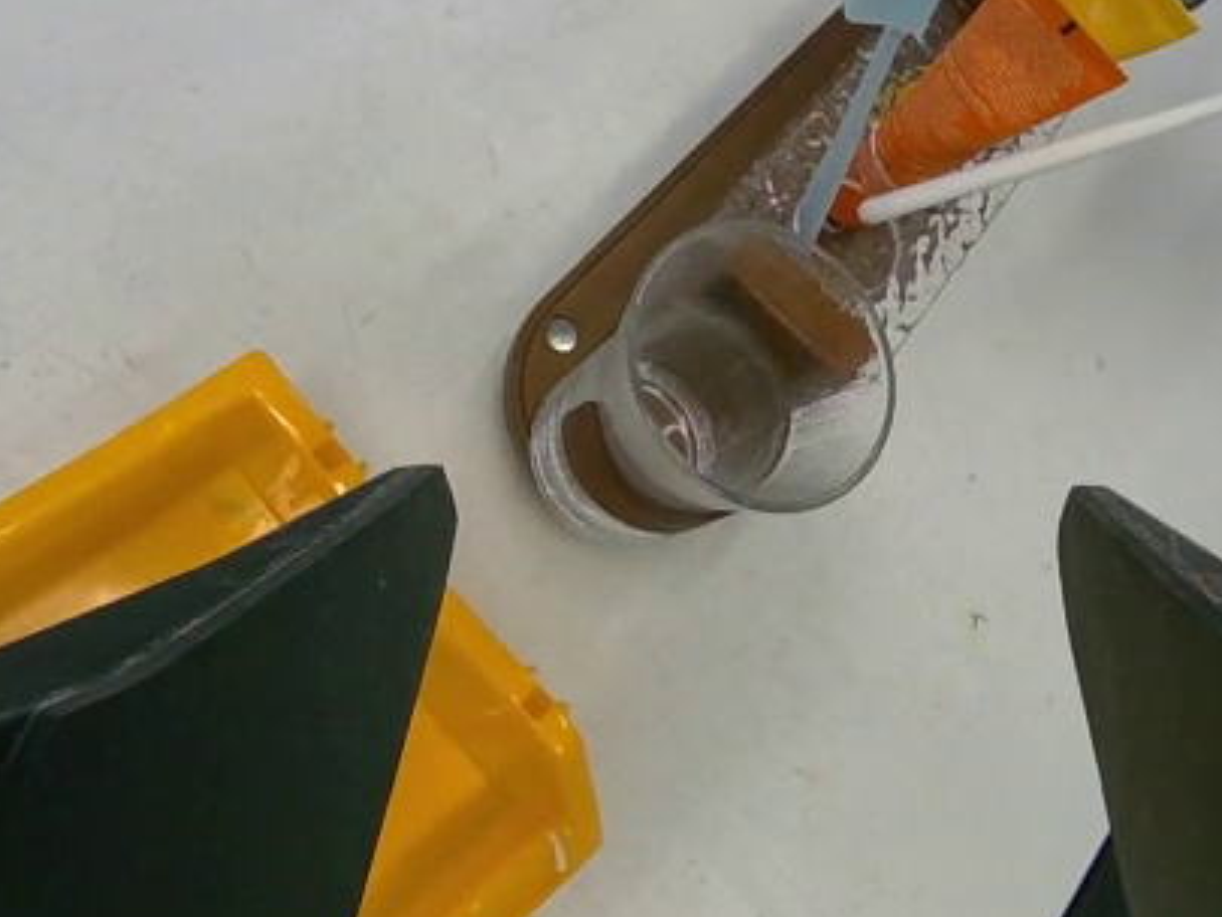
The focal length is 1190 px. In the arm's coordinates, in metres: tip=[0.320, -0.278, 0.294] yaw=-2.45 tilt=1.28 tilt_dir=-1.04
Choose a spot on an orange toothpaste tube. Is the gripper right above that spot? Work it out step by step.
Orange toothpaste tube: at (1021, 64)
Spot straight below the gripper: (365, 680)
Error right in the image ~ 0.139 m
Error up in the image ~ 0.176 m
Image right, in the arm's axes = (cos(yaw), sin(yaw)) = (cos(-2.45), sin(-2.45)) = (-0.770, -0.638)
Image up, in the arm's axes = (-sin(yaw), cos(yaw)) = (0.638, -0.770)
Move = error right * image right + error up * image up = 0.139 * (-0.770, -0.638) + 0.176 * (0.638, -0.770) = (0.005, -0.224) m
Target = tip + move = (0.320, -0.278) + (0.005, -0.224) = (0.325, -0.502) m
Length of the move = sqrt(0.005**2 + (-0.224)**2) = 0.224 m
Lined up (within 0.02 m)? 0.224 >= 0.02, so no
